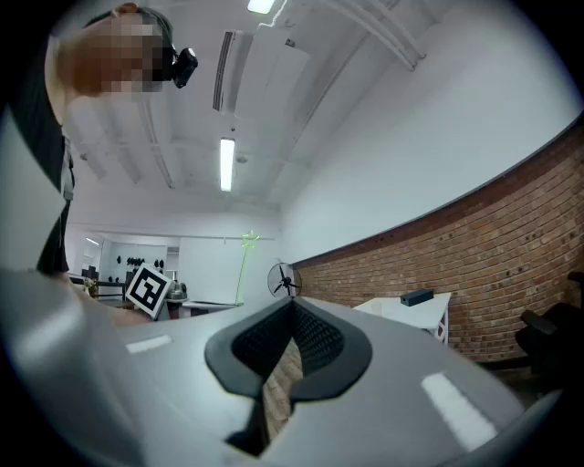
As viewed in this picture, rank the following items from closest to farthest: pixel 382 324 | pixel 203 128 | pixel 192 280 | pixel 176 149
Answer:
pixel 382 324 → pixel 203 128 → pixel 176 149 → pixel 192 280

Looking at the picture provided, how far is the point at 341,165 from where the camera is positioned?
5.607 feet

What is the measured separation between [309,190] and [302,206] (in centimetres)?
36.8

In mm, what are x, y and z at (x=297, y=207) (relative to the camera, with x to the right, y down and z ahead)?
(61, -505, 2858)

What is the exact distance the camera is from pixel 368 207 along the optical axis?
1360mm

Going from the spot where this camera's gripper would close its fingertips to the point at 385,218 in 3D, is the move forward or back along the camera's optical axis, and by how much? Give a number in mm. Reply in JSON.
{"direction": "forward", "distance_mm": 1071}

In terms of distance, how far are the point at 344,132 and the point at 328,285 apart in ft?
7.520

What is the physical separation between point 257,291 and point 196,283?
1317 millimetres

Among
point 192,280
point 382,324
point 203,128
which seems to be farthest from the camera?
point 192,280

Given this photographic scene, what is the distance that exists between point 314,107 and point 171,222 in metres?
3.618

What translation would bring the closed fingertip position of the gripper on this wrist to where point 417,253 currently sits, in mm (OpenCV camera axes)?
(1114, 141, 882)

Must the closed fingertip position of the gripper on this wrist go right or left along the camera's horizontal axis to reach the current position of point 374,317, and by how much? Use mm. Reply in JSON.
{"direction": "right", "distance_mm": 55}

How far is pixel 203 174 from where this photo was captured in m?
2.652

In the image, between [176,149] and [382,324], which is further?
[176,149]

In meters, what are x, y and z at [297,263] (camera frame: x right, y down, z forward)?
(0.062, 0.679, 2.906)

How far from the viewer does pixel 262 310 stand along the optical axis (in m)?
0.083

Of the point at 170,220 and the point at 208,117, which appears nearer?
the point at 208,117

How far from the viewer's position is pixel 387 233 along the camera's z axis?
1.282 meters

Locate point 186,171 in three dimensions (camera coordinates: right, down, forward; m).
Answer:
(-2.381, -1.343, 2.456)

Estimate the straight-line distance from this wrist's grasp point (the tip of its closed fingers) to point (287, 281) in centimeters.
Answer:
268.9

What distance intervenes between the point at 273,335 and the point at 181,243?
3.501 meters

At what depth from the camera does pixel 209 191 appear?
311.2 cm

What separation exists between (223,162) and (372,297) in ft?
9.044

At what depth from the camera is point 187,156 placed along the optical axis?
83.55 inches

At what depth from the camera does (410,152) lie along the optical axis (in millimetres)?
906

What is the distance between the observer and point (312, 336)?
77 mm
